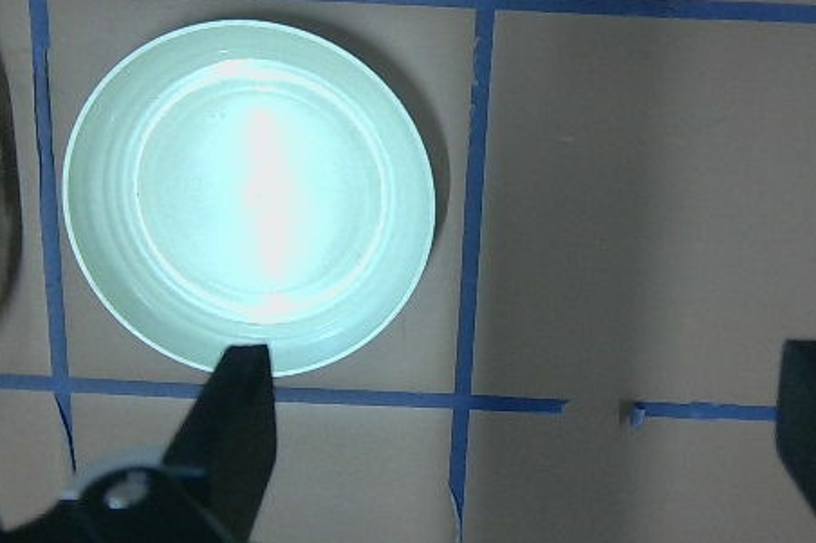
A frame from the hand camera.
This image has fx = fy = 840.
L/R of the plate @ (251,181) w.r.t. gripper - Left
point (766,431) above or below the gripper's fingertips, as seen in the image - Below
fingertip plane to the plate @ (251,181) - 30.1 centimetres
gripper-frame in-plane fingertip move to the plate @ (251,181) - Left: 13.5 centimetres and down: 3.6 centimetres
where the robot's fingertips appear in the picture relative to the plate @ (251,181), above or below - Below
